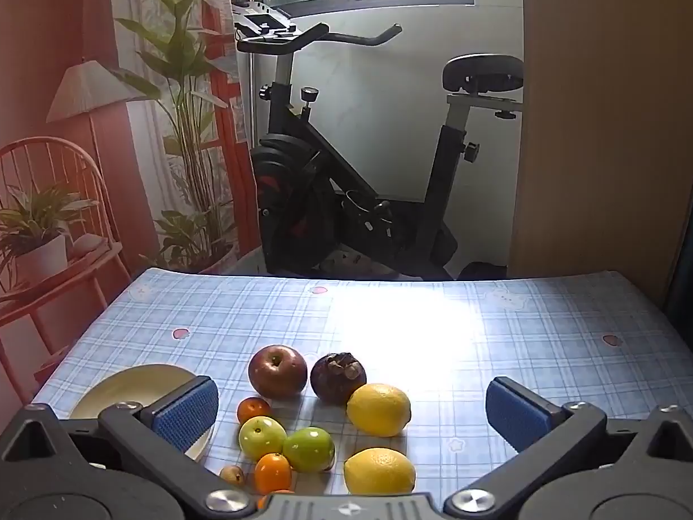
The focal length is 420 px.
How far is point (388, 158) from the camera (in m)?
1.485
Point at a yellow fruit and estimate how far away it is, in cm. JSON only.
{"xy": [379, 470], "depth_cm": 32.5}
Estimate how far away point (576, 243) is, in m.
0.665
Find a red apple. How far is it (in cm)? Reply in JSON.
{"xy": [279, 371], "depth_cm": 44.2}
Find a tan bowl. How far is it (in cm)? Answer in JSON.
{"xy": [144, 383], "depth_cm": 47.7}
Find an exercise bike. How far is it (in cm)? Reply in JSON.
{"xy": [316, 205], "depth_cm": 138.8}
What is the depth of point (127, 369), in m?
0.484
